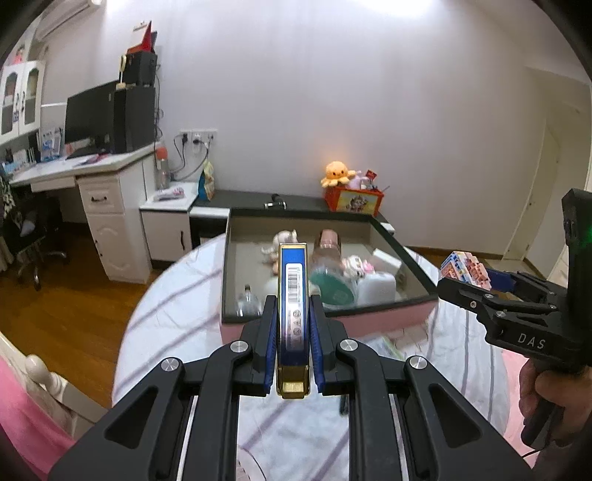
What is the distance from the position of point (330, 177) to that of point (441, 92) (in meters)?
1.160

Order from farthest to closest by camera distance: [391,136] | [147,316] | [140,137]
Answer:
[391,136]
[140,137]
[147,316]

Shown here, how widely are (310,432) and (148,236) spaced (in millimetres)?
1319

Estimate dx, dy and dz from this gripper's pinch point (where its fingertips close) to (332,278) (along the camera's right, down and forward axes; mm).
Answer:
(52, 9, 143)

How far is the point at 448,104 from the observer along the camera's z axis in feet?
3.867

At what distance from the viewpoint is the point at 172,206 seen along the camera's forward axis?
1093 millimetres

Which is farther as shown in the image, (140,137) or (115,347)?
(140,137)

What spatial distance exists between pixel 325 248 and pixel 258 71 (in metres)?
1.272

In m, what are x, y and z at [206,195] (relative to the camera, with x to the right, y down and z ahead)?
(-0.491, -0.279, 1.251)

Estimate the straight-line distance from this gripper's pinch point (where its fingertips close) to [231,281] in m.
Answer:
0.167

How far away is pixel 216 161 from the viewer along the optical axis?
1.341 metres

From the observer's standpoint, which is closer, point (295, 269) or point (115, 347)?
point (295, 269)

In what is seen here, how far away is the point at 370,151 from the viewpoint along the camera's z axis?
1.393 meters

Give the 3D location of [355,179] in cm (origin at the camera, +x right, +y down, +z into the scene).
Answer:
(39.5, -38.6, 130.2)

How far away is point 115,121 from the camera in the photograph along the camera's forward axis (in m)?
0.797

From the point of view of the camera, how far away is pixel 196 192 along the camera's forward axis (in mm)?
1248

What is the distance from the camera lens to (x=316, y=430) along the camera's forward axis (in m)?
0.158

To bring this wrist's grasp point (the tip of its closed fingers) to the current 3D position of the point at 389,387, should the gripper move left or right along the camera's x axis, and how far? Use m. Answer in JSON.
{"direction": "right", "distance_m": 0.034}

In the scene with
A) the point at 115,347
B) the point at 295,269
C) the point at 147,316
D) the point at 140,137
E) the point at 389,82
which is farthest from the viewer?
the point at 389,82

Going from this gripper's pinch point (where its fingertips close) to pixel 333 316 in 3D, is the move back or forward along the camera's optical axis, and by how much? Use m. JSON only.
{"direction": "forward", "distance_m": 0.093}

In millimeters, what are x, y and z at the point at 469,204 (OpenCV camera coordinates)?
(1719, -372, 1665)

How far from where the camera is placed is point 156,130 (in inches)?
45.38

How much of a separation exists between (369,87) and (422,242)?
1.404 m

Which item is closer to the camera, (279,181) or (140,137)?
(140,137)

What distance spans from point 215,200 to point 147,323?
1154 mm

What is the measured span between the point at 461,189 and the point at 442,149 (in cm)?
46.3

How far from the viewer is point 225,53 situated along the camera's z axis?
3.158 feet
